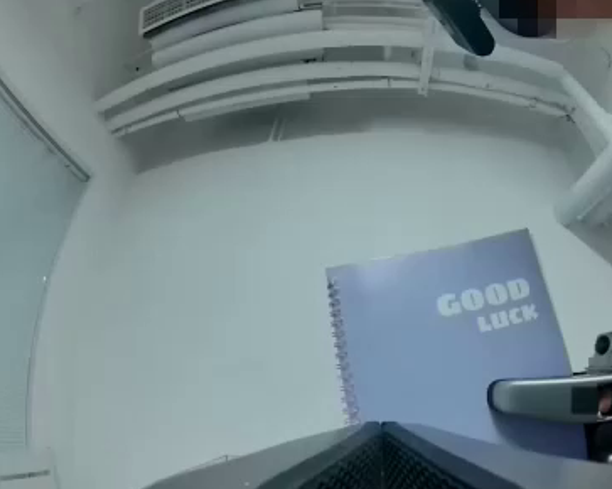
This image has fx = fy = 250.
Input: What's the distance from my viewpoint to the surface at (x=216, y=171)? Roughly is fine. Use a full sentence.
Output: The distance between the lens and the surface at (x=216, y=171) is 164 centimeters.
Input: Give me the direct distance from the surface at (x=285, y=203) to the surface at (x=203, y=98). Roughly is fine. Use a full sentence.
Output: The surface at (x=285, y=203) and the surface at (x=203, y=98) are 86 centimeters apart.
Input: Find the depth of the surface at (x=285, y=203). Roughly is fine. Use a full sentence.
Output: The z-distance from the camera to the surface at (x=285, y=203) is 135 centimeters.
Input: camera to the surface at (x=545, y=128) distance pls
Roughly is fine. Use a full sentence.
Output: From the lens, the surface at (x=545, y=128) is about 133 centimeters away.
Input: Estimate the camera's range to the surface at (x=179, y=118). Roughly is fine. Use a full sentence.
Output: Relative to the camera, the surface at (x=179, y=118) sits at a depth of 220 centimeters.
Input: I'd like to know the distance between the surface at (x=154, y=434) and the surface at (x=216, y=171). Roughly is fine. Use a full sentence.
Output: The surface at (x=154, y=434) and the surface at (x=216, y=171) sit about 143 centimeters from each other.
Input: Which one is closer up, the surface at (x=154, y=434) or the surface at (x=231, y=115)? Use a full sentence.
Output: When the surface at (x=154, y=434) and the surface at (x=231, y=115) are compared by distance to the camera, the closer is the surface at (x=154, y=434).
